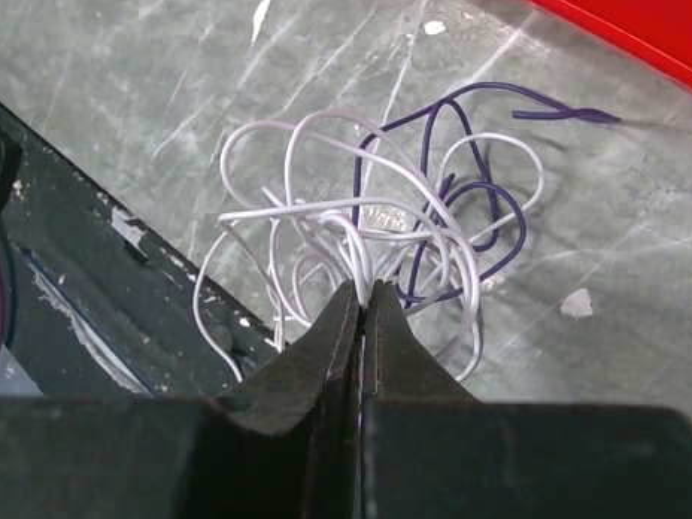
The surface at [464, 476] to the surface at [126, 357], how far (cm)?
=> 30
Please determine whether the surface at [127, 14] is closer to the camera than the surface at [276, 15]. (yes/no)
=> No
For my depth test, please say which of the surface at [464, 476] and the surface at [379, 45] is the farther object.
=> surface at [379, 45]
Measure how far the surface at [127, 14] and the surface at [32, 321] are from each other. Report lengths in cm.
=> 18
